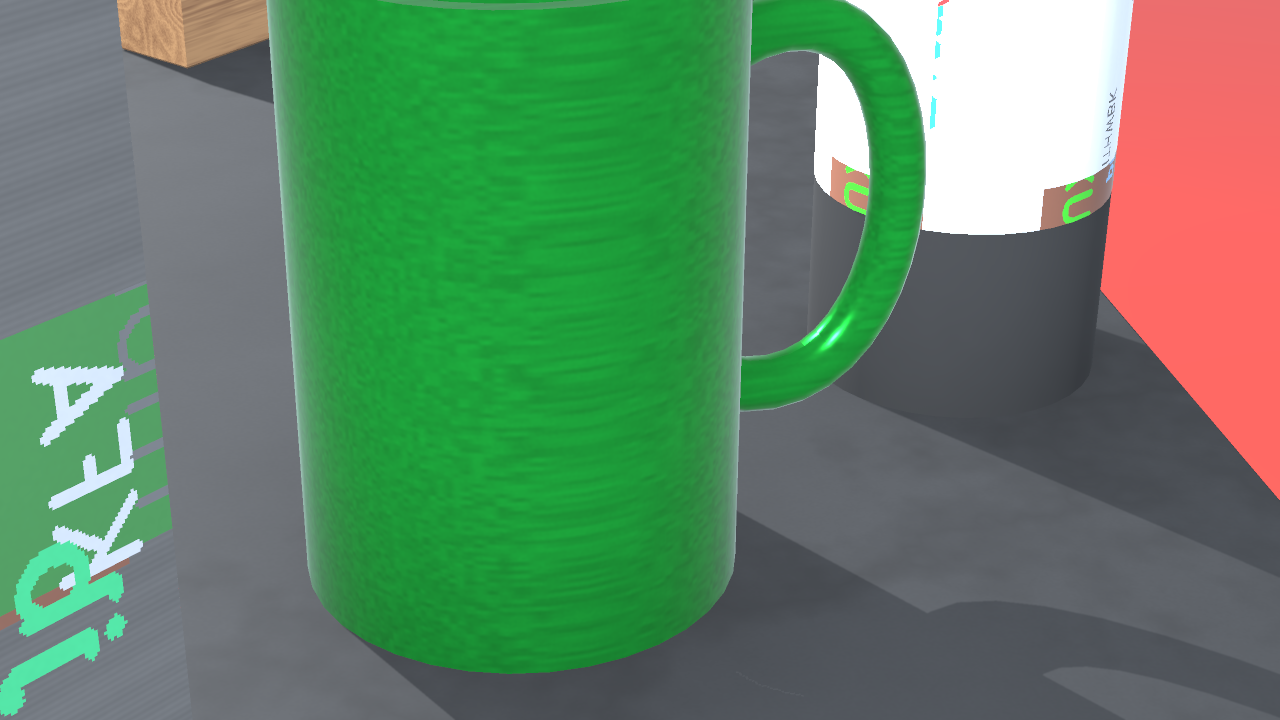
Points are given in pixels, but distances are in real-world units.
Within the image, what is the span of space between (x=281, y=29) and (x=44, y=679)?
0.547 feet

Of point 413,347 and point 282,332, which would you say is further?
point 282,332

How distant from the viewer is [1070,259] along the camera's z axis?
1.419 ft

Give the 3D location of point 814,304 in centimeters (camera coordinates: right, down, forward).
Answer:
(3.6, -1.1, 45.6)

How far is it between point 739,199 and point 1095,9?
0.10 metres

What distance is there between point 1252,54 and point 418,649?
324.2 centimetres

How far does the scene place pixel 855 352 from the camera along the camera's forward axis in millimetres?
395

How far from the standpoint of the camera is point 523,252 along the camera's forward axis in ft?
1.07

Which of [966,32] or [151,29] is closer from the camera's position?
[966,32]

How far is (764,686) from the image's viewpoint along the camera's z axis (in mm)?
359

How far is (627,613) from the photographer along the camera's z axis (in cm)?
36.3

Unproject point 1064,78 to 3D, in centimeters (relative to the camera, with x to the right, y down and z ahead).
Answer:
(7.9, -5.2, 41.2)

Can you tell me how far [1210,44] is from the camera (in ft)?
11.32

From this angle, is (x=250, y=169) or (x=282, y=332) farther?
(x=250, y=169)

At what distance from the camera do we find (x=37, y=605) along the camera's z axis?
0.18m

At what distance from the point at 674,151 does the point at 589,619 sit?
3.15 inches

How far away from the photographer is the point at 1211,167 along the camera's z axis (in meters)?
3.00

